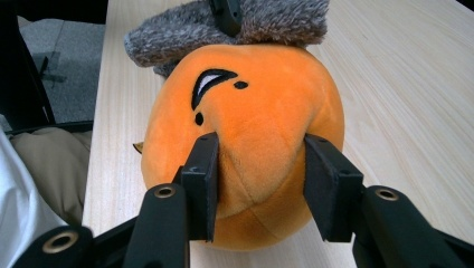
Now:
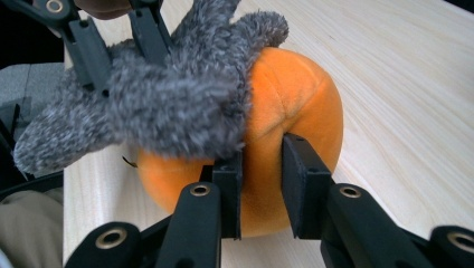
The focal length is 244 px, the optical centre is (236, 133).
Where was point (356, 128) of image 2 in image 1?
[372, 124]
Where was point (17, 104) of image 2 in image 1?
[46, 57]
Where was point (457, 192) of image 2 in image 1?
[460, 199]
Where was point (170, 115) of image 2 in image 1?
moved
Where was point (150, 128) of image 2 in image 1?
moved
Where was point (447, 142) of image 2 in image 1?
[461, 153]
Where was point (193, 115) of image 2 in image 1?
moved
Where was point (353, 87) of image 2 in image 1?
[378, 87]
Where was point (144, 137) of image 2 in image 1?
moved
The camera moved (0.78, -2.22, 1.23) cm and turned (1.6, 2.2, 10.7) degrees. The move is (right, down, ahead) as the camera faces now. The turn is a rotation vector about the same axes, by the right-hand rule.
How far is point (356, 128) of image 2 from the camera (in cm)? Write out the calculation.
Match in image 1: (372, 124)
Lens distortion: small
Without the rotation = (372, 124) rotated by (-1.6, -2.2, -10.7) degrees = (356, 107)
Disparity in y = 107 − 128 = -21 px
Pixels from centre = 107 − 133 = -26 px
Depth = (focal length × move down − pixels from centre × move ahead) ÷ disparity = (244 × (-2.22) − (-26) × 1.23) ÷ (-21) = (-541.68 − (-31.98)) ÷ (-21) = -509.7 ÷ (-21) = 24.3 cm
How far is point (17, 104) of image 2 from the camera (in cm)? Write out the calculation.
Match in image 1: (46, 57)
Lens distortion: small
Without the rotation = (46, 57) rotated by (-1.6, -2.2, -10.7) degrees = (21, 100)
Disparity in x = 21 − 17 = 4 px, too small to triangulate
Depth ≈ 115.3 cm
